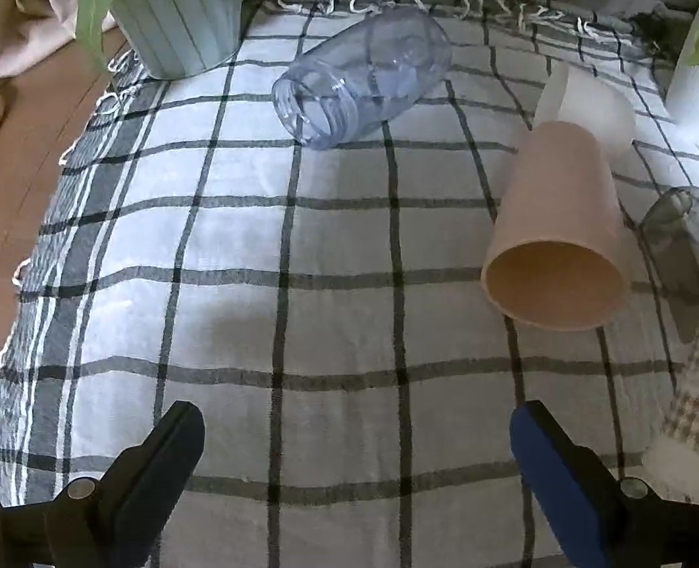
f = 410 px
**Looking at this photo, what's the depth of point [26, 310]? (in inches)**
7.9 in

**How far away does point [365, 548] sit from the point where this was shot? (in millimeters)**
153 mm

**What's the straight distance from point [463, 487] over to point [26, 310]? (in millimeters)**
277 mm

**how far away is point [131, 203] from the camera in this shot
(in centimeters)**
23.7 cm

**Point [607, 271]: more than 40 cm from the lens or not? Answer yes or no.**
no

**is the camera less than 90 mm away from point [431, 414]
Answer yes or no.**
no

